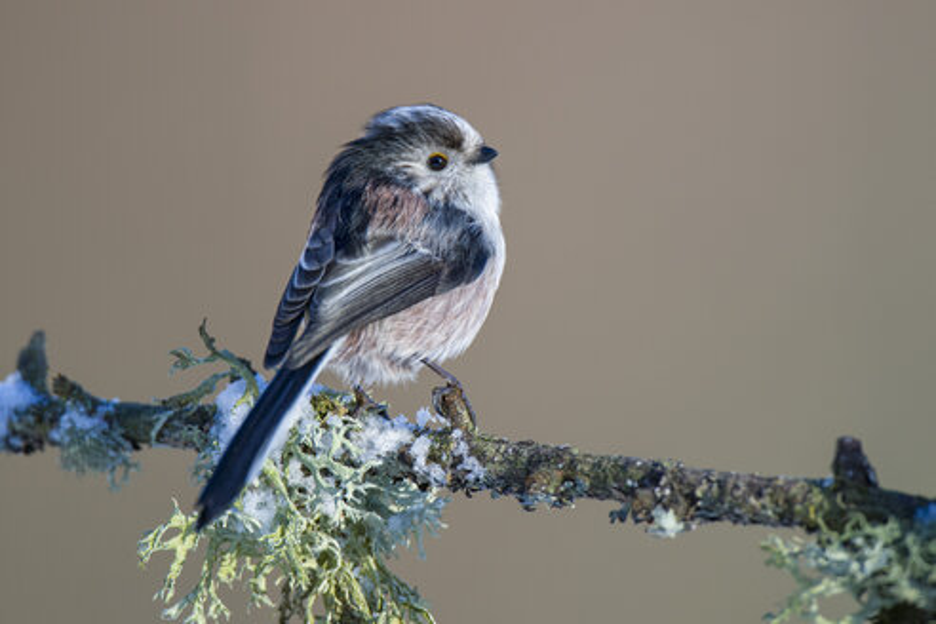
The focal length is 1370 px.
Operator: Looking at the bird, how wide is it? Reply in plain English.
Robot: The bird is roughly 1.9 in across.
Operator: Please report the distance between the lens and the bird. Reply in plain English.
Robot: The depth of the bird is 12.9 in.
